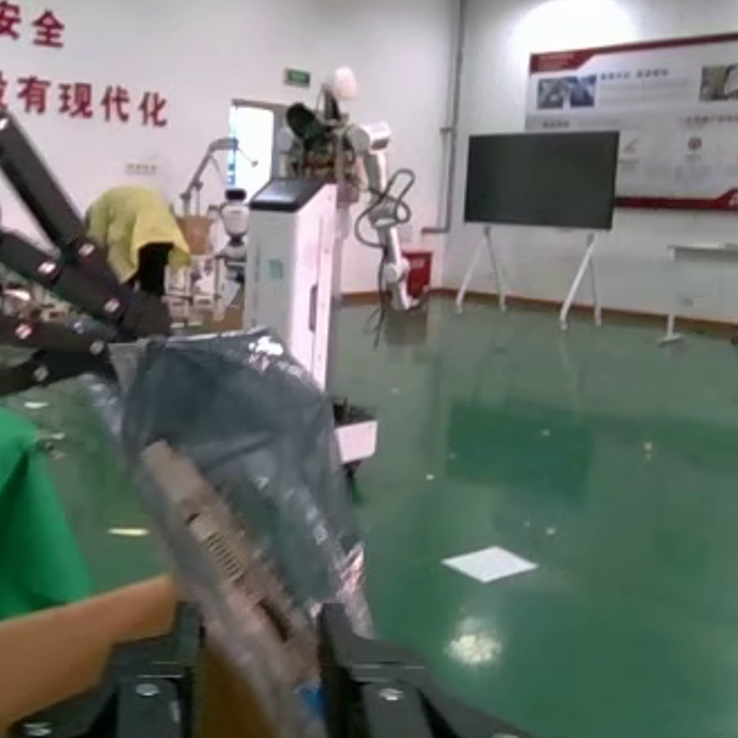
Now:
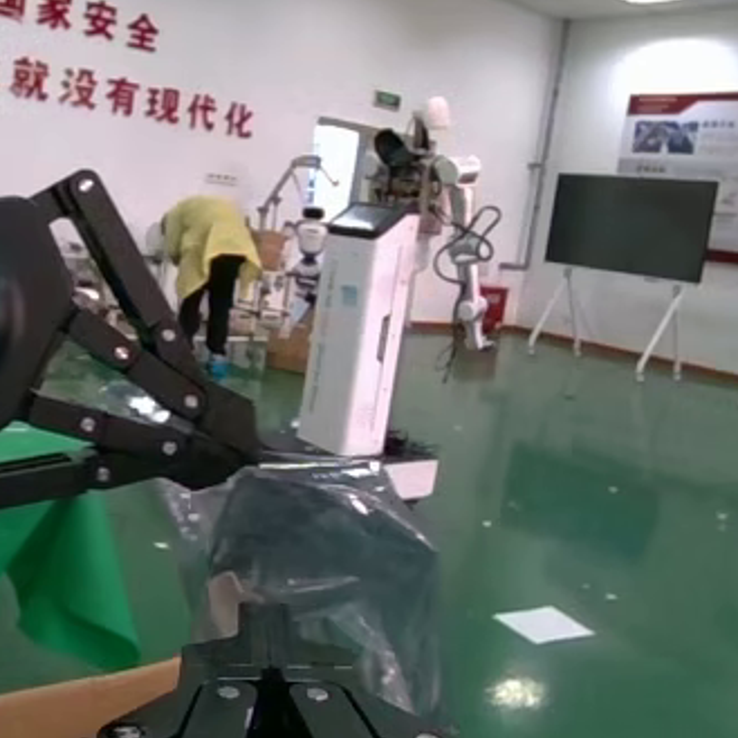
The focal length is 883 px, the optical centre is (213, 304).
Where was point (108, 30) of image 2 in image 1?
[13, 29]
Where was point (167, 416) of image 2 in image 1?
[92, 323]
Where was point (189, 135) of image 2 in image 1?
[105, 128]
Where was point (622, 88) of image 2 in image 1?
[522, 48]
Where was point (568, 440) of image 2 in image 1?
[501, 391]
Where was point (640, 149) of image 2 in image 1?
[544, 105]
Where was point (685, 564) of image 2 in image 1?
[617, 493]
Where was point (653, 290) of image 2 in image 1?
[568, 241]
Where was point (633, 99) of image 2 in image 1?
[534, 58]
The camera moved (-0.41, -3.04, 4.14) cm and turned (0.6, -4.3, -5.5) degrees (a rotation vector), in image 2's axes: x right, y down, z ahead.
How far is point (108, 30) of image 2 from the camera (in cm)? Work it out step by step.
Same point in image 1: (13, 29)
Lens distortion: small
With the camera's turn undone = (13, 29) rotated by (-0.6, 4.3, 5.5) degrees = (108, 28)
Parallax in y = 28 - 30 = -2 px, too small to triangulate
Depth ≈ 670.1 cm
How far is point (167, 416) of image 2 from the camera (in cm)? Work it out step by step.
Same point in image 1: (92, 323)
Lens distortion: small
With the camera's turn undone = (92, 323) rotated by (-0.6, 4.3, 5.5) degrees = (157, 324)
Parallax in y = 324 - 416 = -92 px
Pixels from centre = 324 - 304 = 20 px
Depth = (focal length · move down - pixels from centre · move ahead) / parallax = (883 · (-3.04) - 20 · 4.14) / (-92) = (-2684.32 - 82.8) / (-92) = -2767.12 / (-92) = 30.1 cm
